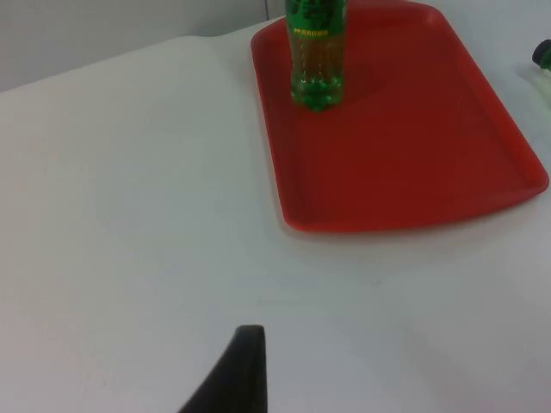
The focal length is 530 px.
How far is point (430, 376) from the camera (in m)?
0.404
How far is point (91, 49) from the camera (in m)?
0.699
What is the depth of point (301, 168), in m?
0.554
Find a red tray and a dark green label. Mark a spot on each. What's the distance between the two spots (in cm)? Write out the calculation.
Red tray: pixel (422, 148), depth ≈ 56.0 cm
Dark green label: pixel (312, 19), depth ≈ 51.9 cm
Offset in the image plane ≈ 16.9 cm
Depth offset = 56.0 − 51.9 = 4.1 cm
Distance = √(offset in the image plane² + depth offset²) = √(16.9² + 4.1²) = 17.4 cm
